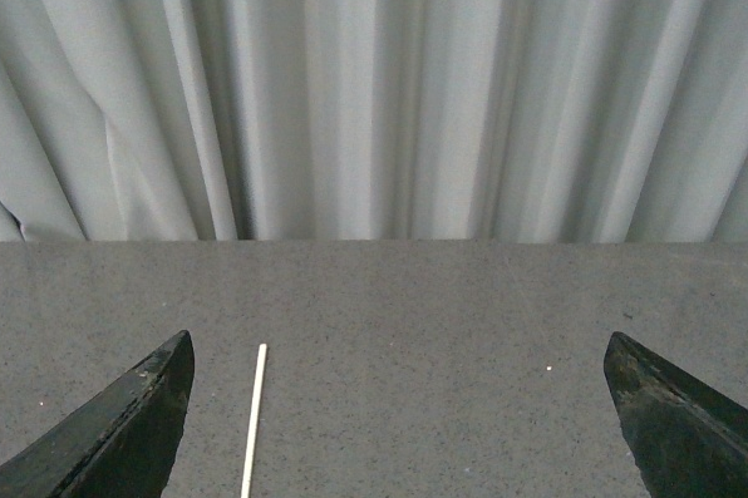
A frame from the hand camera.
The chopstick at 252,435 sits 35.7 centimeters from the gripper's fingertips.
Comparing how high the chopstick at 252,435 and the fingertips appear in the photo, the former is lower.
